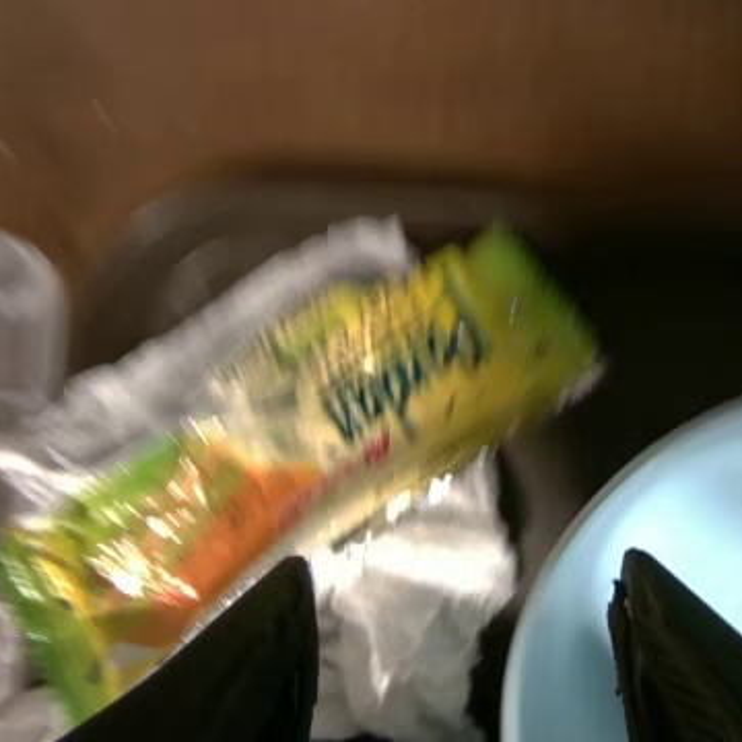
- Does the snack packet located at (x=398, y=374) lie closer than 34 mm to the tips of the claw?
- No.
